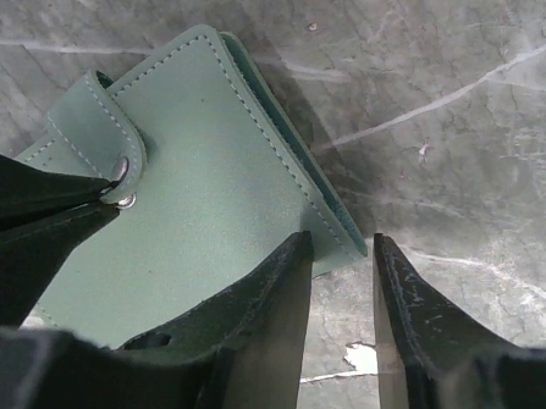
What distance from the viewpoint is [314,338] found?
182 millimetres

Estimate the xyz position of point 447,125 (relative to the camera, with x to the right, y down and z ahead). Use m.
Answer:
(0.048, -0.022, 0.139)

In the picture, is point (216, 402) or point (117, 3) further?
point (117, 3)

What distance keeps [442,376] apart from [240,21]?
0.13 metres

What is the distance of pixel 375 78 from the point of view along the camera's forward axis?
14.1 centimetres

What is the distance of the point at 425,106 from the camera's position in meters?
0.14

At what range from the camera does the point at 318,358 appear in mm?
185

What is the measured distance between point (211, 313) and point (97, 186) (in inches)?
2.77

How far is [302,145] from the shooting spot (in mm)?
152

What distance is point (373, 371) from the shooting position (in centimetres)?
18.0

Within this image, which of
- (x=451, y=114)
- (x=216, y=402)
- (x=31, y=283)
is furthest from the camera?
(x=451, y=114)

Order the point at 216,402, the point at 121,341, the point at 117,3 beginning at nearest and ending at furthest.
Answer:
the point at 216,402
the point at 117,3
the point at 121,341

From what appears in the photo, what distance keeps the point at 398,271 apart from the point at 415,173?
0.158 feet

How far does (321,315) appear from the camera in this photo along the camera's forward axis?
0.582ft

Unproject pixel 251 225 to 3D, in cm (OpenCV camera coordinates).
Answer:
(-0.6, 0.6, 15.8)

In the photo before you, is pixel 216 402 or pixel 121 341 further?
pixel 121 341

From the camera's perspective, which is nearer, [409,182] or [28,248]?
[28,248]

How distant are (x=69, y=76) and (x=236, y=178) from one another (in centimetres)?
6.4

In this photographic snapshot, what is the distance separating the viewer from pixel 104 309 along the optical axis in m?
0.19

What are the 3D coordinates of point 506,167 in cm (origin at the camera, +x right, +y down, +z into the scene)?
(6.5, -1.0, 13.8)

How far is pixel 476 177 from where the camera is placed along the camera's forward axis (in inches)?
5.59

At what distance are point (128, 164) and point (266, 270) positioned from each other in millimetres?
65
